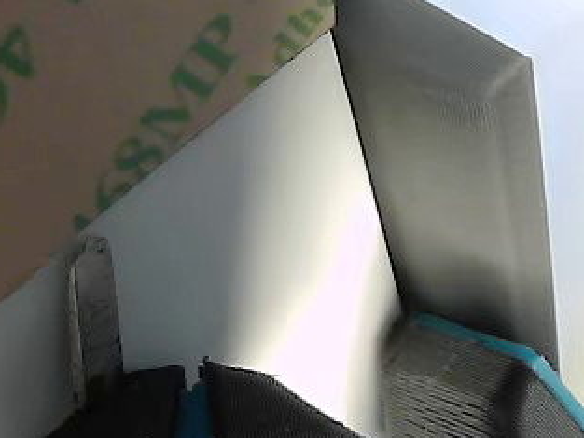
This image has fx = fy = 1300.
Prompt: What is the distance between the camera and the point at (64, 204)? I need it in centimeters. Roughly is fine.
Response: 10 centimeters

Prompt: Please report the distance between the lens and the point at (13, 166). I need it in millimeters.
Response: 99 millimeters

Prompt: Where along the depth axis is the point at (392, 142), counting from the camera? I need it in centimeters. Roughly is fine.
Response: 13 centimeters

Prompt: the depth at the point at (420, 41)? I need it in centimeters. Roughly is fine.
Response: 12 centimeters

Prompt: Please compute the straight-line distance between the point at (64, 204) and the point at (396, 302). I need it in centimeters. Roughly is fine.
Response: 6 centimeters

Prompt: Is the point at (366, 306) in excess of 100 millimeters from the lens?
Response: yes

